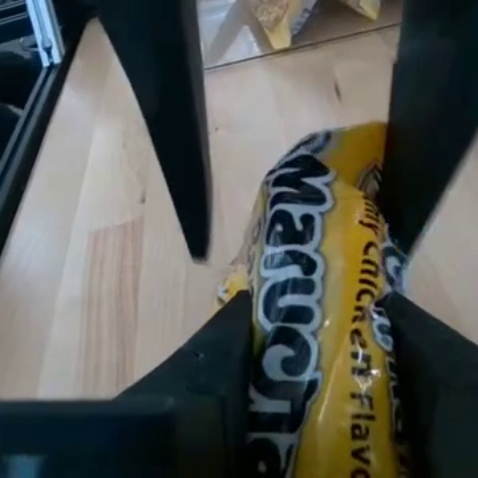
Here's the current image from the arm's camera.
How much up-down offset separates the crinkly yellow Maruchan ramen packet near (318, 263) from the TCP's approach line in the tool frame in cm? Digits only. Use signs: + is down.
-2.2
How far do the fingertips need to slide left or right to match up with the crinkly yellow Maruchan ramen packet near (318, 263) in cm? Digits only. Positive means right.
0.1
